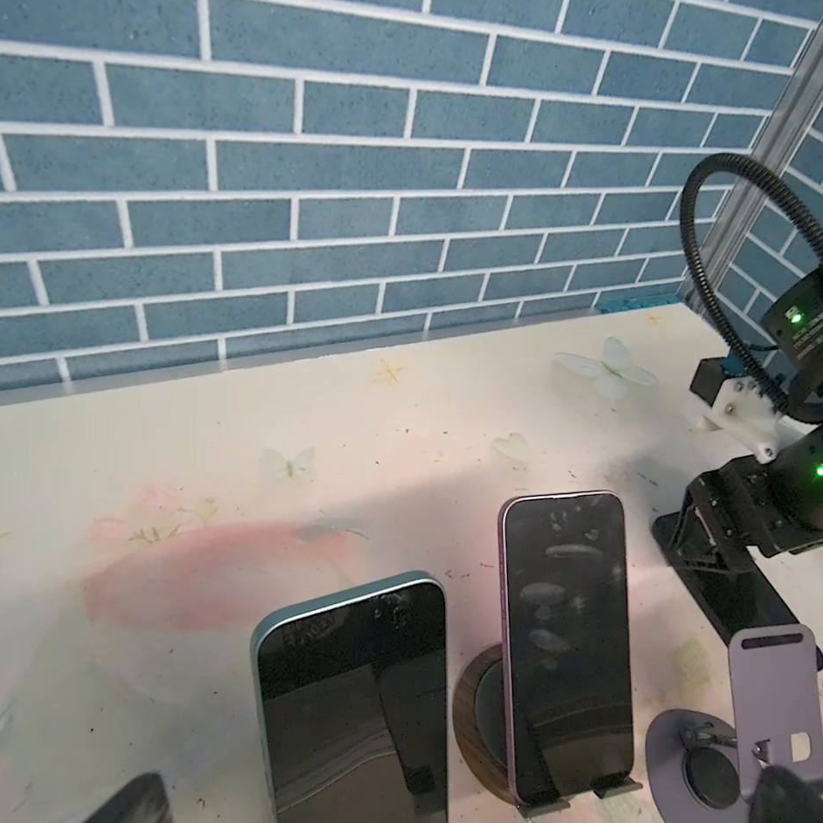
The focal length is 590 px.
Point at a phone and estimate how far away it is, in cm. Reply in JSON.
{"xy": [352, 652], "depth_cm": 20.5}
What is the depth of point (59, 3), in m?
0.325
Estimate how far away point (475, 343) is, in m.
0.610
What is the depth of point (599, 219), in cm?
64.1
